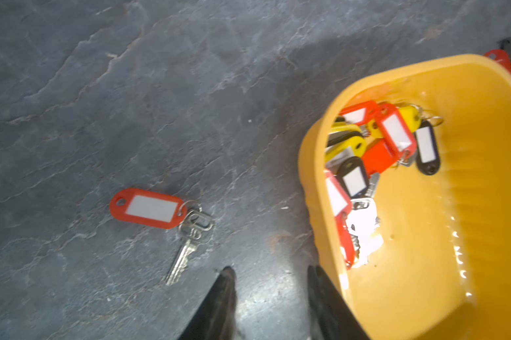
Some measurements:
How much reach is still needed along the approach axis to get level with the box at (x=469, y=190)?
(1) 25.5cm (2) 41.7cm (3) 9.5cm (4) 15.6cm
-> 3
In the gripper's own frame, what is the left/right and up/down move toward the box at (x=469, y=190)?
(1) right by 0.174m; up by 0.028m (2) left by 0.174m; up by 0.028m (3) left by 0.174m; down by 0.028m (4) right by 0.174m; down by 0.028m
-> 4
